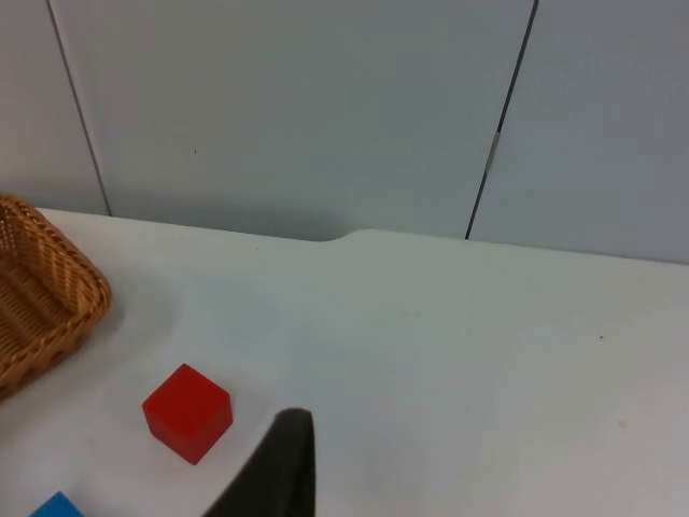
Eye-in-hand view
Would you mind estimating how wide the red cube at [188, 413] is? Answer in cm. 6.4cm
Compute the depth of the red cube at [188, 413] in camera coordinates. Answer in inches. 20.0in
